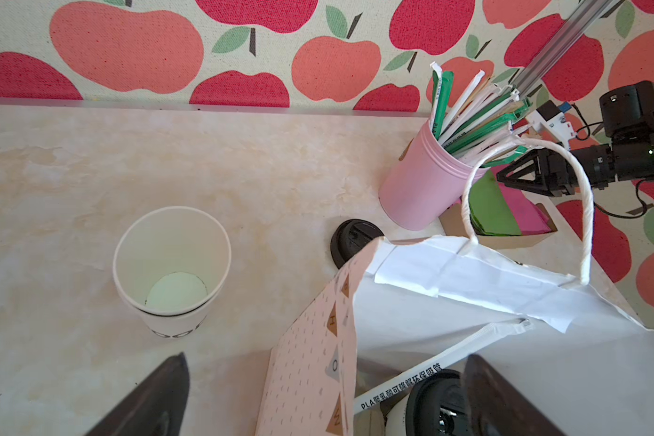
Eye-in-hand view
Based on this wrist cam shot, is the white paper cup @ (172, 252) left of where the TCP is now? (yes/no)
Yes
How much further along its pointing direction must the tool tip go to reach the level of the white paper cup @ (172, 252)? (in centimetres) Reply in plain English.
Counting only the direction the gripper points, the white paper cup @ (172, 252) is ahead of the jaw tips by 19.9 cm.
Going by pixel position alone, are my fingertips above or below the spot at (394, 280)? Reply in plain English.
In the picture, the fingertips are below the spot at (394, 280).
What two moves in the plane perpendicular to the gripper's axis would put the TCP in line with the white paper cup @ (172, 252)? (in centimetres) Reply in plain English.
To center the white paper cup @ (172, 252) on the tool axis, the gripper moves 15.5 cm left and 11.2 cm down.
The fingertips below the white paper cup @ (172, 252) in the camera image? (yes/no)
Yes.
